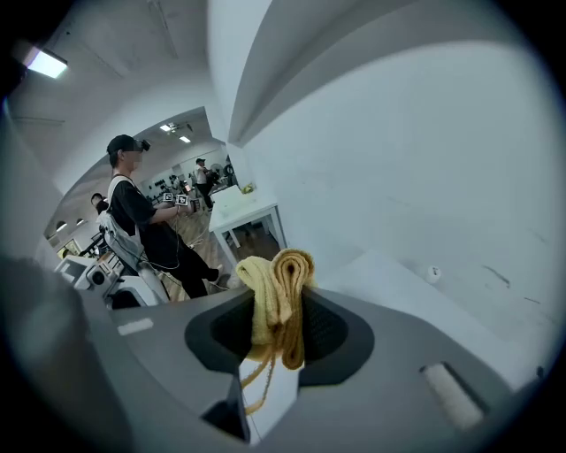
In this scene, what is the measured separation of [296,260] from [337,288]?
120 millimetres

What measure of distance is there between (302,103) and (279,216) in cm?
90.7

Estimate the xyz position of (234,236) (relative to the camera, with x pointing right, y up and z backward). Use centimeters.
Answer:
(-74.7, -20.8, -198.6)

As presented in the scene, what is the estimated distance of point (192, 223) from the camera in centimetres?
361.5

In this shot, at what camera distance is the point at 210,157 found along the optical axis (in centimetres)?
432.4

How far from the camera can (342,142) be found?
32.4 cm

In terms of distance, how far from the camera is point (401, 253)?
27.2cm

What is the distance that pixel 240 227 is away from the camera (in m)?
2.488

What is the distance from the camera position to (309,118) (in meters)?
0.392

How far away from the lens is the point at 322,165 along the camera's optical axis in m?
0.447

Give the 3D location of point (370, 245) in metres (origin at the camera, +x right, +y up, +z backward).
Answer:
(0.269, -0.069, -0.368)

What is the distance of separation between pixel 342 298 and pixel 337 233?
470 millimetres

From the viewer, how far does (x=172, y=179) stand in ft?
13.543

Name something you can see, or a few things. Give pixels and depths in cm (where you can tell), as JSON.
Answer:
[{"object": "white table", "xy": [243, 207], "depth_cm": 122.6}, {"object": "cloth", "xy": [278, 292], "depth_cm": 8.3}, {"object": "dark shirt", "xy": [133, 212]}]

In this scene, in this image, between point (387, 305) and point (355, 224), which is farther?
point (355, 224)

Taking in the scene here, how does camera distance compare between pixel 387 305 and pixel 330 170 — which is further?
pixel 330 170

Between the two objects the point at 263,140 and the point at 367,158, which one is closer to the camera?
the point at 367,158

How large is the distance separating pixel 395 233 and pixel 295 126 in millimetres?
525
